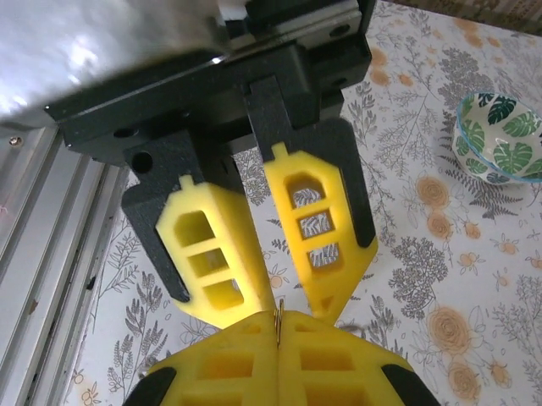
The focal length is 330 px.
the patterned bowl @ column 500, row 139 left/right from fingers = Right 281 mm.
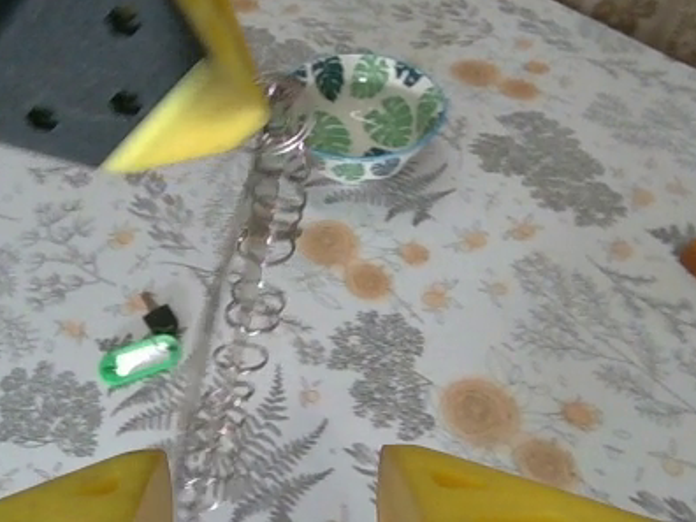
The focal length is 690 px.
the green-headed key @ column 137, row 359 left/right from fingers = Left 74 mm.
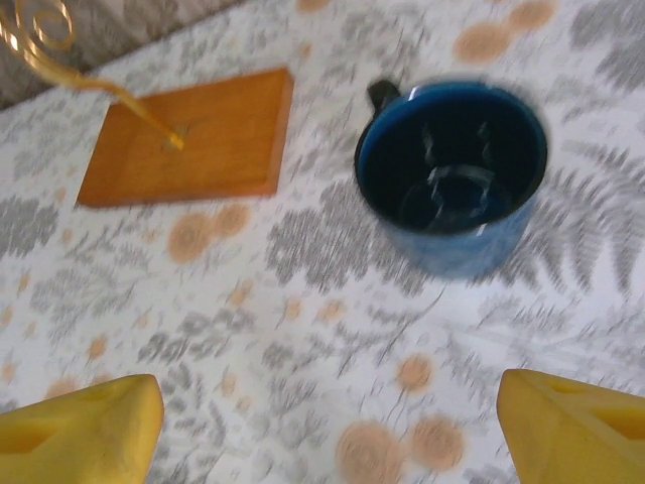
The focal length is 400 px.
the blurred blue mug @ column 454, row 166 left/right from fingers = Right 82 mm.
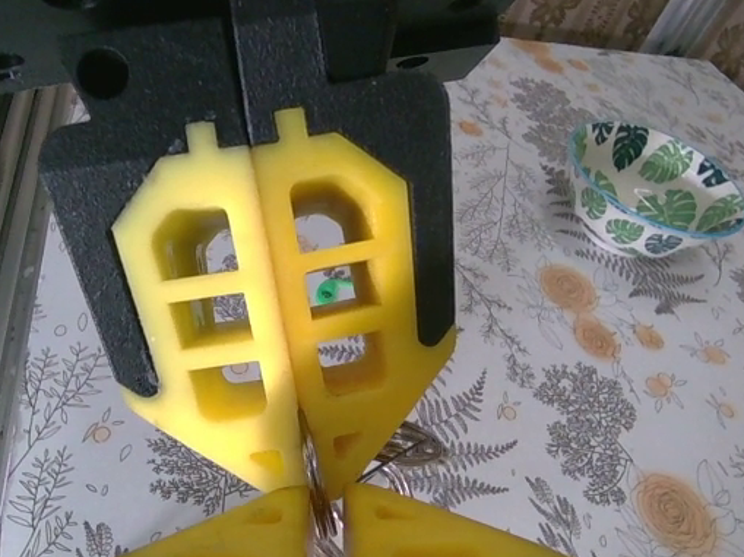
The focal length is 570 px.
the patterned bowl @ column 659, row 192 left/right from fingers = Right 256 mm.
